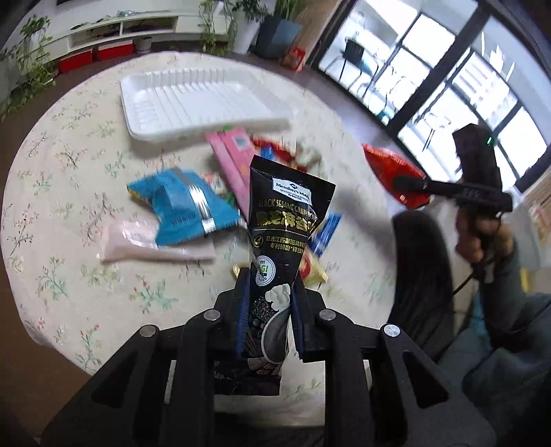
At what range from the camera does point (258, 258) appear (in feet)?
0.336

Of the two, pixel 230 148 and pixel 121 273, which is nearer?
pixel 121 273

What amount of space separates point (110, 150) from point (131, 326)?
0.689 ft

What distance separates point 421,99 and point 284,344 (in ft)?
8.356

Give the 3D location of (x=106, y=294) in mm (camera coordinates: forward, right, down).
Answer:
(135, -140, 62)

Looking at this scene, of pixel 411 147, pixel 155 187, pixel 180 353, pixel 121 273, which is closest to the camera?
pixel 180 353

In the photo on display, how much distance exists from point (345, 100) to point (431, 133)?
1.214 metres

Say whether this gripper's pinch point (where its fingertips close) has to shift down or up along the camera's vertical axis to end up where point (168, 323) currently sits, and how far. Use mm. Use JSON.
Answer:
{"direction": "down", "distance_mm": 50}

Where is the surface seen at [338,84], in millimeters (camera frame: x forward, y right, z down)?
(2325, 937, -1854)

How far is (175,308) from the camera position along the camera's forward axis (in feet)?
0.513

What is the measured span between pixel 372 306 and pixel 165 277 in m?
0.241

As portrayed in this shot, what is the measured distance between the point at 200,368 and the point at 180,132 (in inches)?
9.99

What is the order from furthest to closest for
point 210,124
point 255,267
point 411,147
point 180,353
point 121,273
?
point 411,147
point 210,124
point 121,273
point 255,267
point 180,353

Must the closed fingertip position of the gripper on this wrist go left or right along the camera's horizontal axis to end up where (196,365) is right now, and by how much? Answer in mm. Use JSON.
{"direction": "left", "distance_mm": 21}

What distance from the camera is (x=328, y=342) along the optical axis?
65 mm

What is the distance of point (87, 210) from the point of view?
0.160 m

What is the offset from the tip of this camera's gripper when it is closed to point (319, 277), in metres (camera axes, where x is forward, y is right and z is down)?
(0.082, 0.052, 0.024)

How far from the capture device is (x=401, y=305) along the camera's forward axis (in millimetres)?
257

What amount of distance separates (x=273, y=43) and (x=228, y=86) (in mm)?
2173

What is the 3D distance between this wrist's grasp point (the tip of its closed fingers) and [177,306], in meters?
0.090

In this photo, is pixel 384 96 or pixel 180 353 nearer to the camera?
pixel 180 353

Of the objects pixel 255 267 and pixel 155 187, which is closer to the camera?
pixel 255 267

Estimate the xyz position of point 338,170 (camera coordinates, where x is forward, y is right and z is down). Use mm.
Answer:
(329, 113, -84)

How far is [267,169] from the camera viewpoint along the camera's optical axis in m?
0.110

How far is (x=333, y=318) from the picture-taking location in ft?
0.238

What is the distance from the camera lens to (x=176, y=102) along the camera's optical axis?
0.291 metres

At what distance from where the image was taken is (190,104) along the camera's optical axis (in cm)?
29.8
